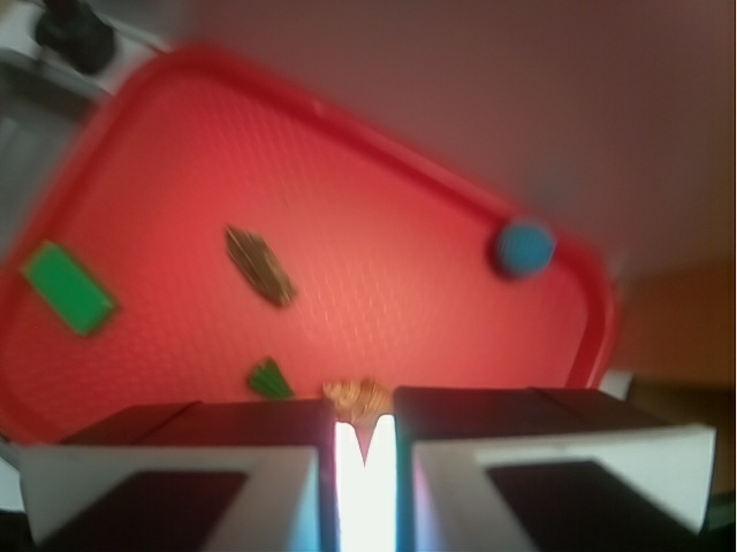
The photo places the blue ball at a depth of 277 millimeters.
Comparing how far the red tray and the green rectangular block located at (x=60, y=281) are from the camera, the farther is the red tray.
To grasp the blue ball, the gripper must open about 43 millimeters.
